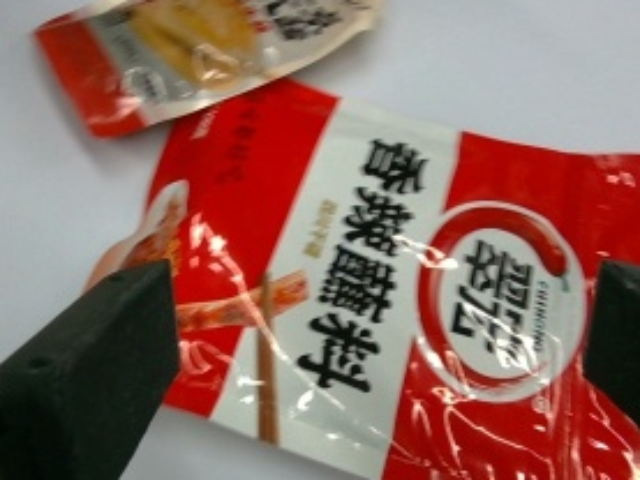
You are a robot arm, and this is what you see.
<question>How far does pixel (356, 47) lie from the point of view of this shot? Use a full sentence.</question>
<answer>From the viewpoint of this photo, pixel (356, 47) is 0.255 metres away.</answer>
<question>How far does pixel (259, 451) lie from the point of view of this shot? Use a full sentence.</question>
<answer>From the viewpoint of this photo, pixel (259, 451) is 0.169 metres away.</answer>
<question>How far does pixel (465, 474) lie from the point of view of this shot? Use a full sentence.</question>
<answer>From the viewpoint of this photo, pixel (465, 474) is 0.160 metres away.</answer>
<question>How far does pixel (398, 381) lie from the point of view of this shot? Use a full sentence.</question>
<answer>From the viewpoint of this photo, pixel (398, 381) is 0.174 metres away.</answer>
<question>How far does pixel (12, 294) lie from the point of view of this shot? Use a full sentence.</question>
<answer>From the viewpoint of this photo, pixel (12, 294) is 0.187 metres away.</answer>
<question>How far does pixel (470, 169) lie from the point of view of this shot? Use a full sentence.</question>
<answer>From the viewpoint of this photo, pixel (470, 169) is 0.219 metres away.</answer>
